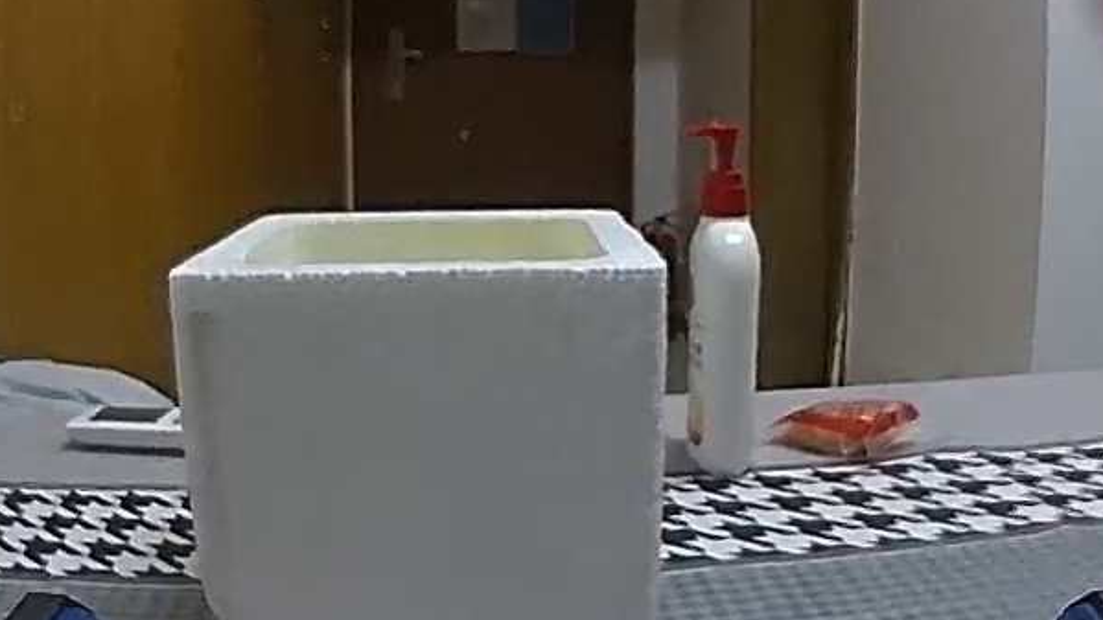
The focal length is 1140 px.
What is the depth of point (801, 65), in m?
3.066
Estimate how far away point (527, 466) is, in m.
0.383
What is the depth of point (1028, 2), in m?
1.611
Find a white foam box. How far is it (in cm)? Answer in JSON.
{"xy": [418, 403], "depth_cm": 37.9}
